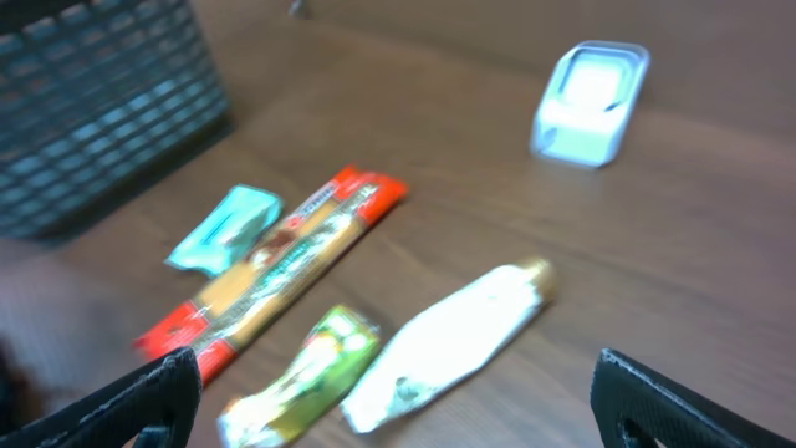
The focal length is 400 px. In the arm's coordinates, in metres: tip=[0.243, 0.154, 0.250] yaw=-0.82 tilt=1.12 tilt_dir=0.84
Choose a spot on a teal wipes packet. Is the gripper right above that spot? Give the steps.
Teal wipes packet: at (219, 242)
Where the gripper would land: below the picture
Error right in the picture ≈ -0.242 m
Error up in the picture ≈ 0.236 m
Picture right, in the arm's axes = (cos(yaw), sin(yaw)) = (cos(-0.82), sin(-0.82)) = (0.682, -0.731)
Picture up, in the arm's axes = (-sin(yaw), cos(yaw)) = (0.731, 0.682)
Move = error right × picture right + error up × picture up = -0.242 × (0.682, -0.731) + 0.236 × (0.731, 0.682) = (0.007, 0.338) m
Goal = tip + move = (0.243, 0.154) + (0.007, 0.338) = (0.250, 0.492) m
Distance to move = √(0.007² + 0.338²) = 0.338 m
Lined up (within 0.02 m)? 0.338 ≥ 0.02, so no
